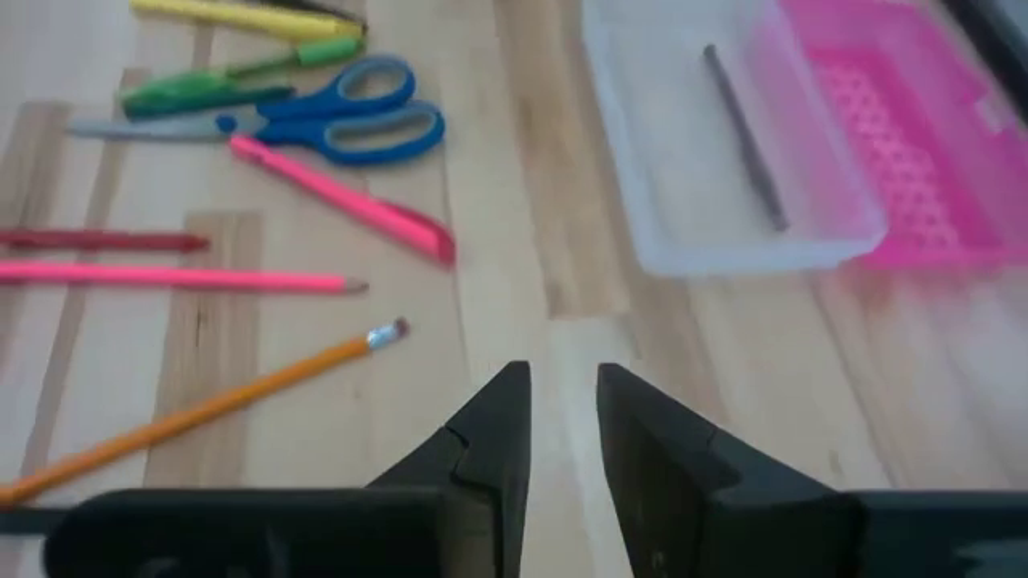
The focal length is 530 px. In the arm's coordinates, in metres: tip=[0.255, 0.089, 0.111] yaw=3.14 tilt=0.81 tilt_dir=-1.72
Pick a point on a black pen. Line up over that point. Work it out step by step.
Black pen: pixel (762, 182)
Spot straight below the gripper: (494, 462)
Error right in the image ≈ 0.160 m
Error up in the image ≈ 0.165 m
Image right, in the arm's axes = (cos(yaw), sin(yaw)) = (cos(3.14), sin(3.14)) = (-1.000, 0.002)
Image up, in the arm's axes = (-sin(yaw), cos(yaw)) = (-0.002, -1.000)
Move = error right × image right + error up × image up = 0.160 × (-1.000, 0.002) + 0.165 × (-0.002, -1.000) = (-0.160, -0.165) m
Goal = tip + move = (0.255, 0.089) + (-0.160, -0.165) = (0.095, -0.076) m
Length of the move = √((-0.160)² + (-0.165)²) = 0.230 m
Lined up before moving (within 0.02 m)? 0.230 ≥ 0.02, so no
